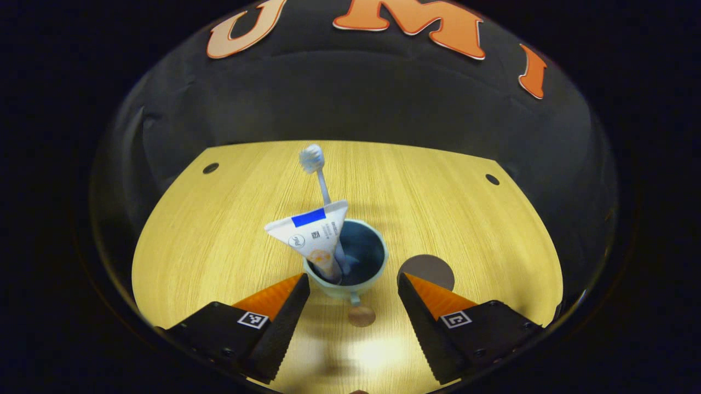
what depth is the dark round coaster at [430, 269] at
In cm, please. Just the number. 25
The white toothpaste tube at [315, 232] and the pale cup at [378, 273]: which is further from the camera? pale cup
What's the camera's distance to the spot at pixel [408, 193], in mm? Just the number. 371
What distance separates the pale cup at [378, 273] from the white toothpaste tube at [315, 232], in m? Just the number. 0.08
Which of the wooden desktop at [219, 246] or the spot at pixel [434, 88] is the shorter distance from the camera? wooden desktop at [219, 246]
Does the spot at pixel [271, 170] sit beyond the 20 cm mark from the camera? Yes
